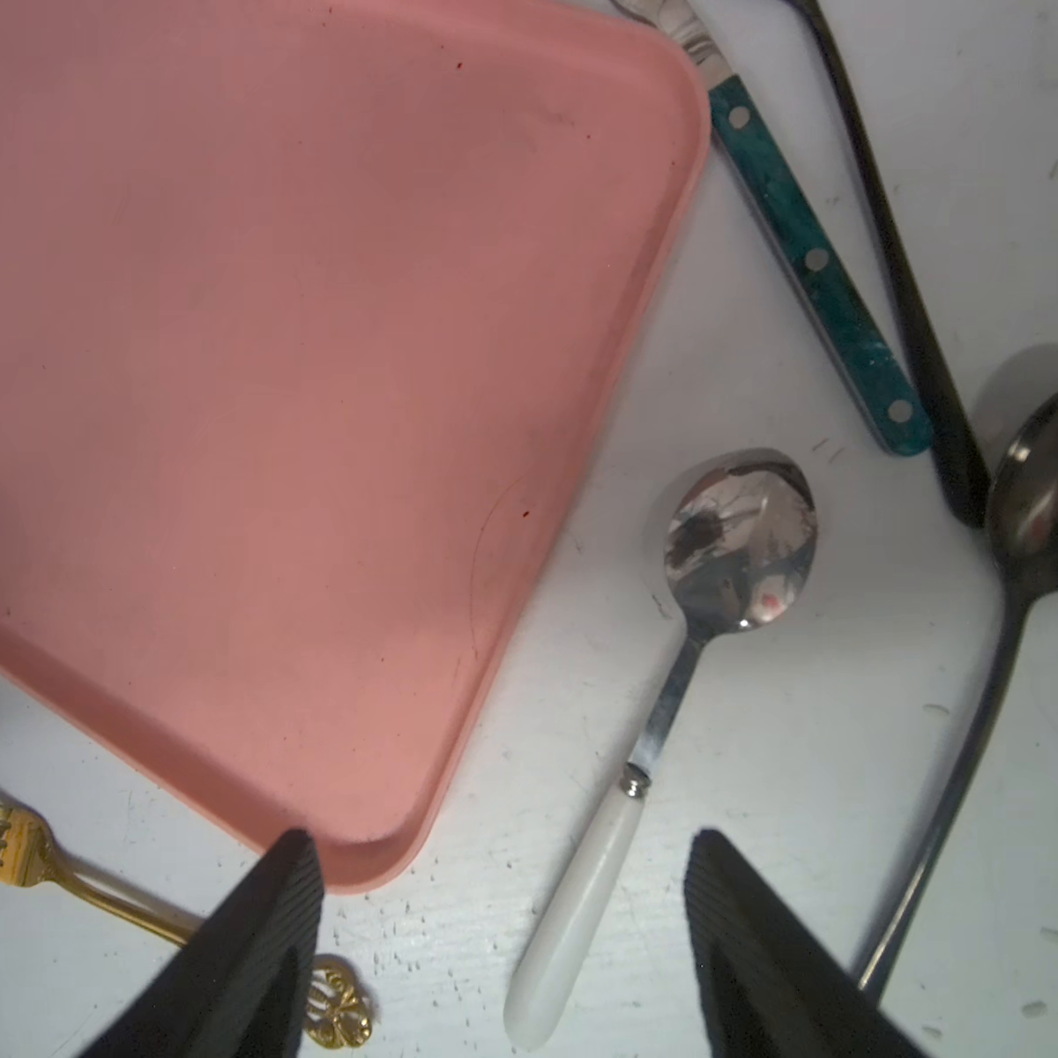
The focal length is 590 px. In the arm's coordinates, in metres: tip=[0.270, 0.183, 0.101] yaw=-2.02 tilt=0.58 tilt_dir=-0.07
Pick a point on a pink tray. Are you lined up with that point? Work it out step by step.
Pink tray: pixel (195, 288)
Going straight down, the gripper lands at: (574, 720)
Gap right in the picture ≈ -0.142 m
Gap up in the picture ≈ 0.142 m
Picture right, in the arm's axes = (cos(yaw), sin(yaw)) = (cos(-2.02), sin(-2.02)) = (-0.434, -0.901)
Picture up, in the arm's axes = (-sin(yaw), cos(yaw)) = (0.901, -0.434)
Move = gap right × picture right + gap up × picture up = -0.142 × (-0.434, -0.901) + 0.142 × (0.901, -0.434) = (0.190, 0.066) m
New position = tip + move = (0.270, 0.183) + (0.190, 0.066) = (0.460, 0.249) m
Length of the move = √(0.190² + 0.066²) = 0.201 m
Lined up (within 0.02 m)? 0.201 ≥ 0.02, so no
